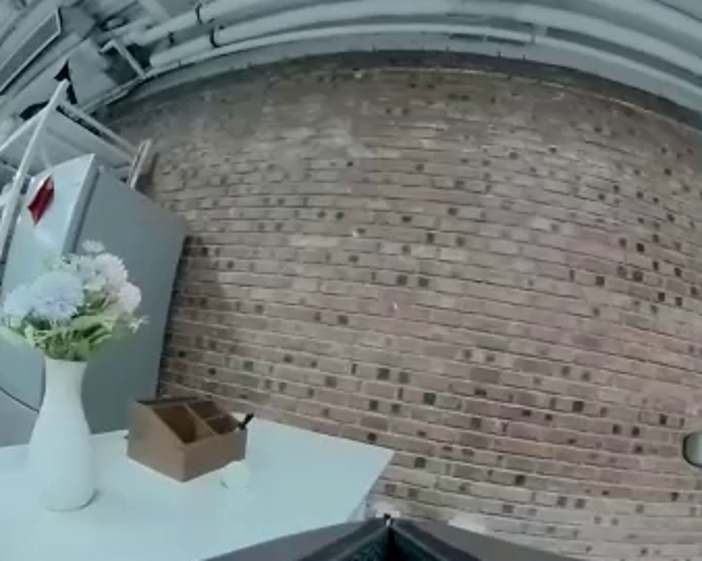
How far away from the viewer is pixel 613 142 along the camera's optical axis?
112.0cm

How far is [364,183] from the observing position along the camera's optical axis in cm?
132.4

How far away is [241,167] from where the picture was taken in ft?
5.01

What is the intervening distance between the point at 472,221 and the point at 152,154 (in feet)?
5.99

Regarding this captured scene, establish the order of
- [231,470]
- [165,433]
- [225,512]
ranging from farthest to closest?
1. [231,470]
2. [165,433]
3. [225,512]

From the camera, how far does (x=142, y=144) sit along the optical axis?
168.9 cm

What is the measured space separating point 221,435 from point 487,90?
1.66 m

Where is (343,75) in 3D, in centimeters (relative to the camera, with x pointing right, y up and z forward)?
(-5.1, 104.0, 154.7)

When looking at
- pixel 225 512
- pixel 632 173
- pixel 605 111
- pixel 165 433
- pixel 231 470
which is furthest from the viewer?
pixel 605 111

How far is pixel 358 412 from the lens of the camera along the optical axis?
1069 millimetres

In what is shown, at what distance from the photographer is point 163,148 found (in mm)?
1762

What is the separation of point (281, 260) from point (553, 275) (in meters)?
1.06

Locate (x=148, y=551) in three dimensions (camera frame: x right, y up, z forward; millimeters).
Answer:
(-256, -300, 252)

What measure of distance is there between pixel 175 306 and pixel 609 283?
72.42 inches

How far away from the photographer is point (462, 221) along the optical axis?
1.18 m

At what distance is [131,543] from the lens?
0.845 ft

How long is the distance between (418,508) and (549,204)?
4.142 feet

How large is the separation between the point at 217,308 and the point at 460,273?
101.6 centimetres

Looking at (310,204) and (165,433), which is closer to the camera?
(165,433)

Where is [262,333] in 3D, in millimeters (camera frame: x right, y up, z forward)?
(-360, -205, 1254)

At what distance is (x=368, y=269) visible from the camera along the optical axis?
3.977ft

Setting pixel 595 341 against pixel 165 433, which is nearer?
pixel 165 433

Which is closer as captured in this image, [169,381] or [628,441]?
[628,441]
